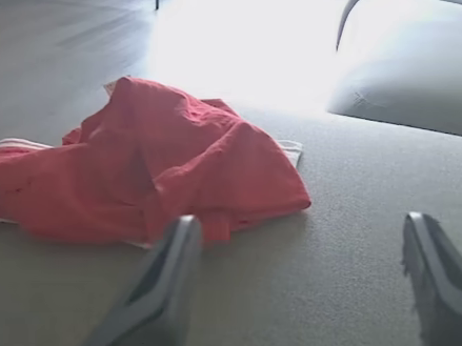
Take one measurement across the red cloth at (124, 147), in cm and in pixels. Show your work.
Real size ≈ 11.1 cm
Edge pixels: (123, 78), (127, 241)
Apparent size = √((127 - 123)² + (241 - 78)²) = 163 px
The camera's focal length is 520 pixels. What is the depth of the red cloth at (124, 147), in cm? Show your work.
Depth = focal length · real size / apparent size = 520 · 11.1 / 163 = 35.4 cm
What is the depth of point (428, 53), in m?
0.974
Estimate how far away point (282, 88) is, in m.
1.726
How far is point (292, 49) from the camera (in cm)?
213.8
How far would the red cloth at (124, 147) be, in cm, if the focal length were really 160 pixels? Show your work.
Depth = focal length · real size / apparent size = 160 · 11.1 / 163 = 10.9 cm
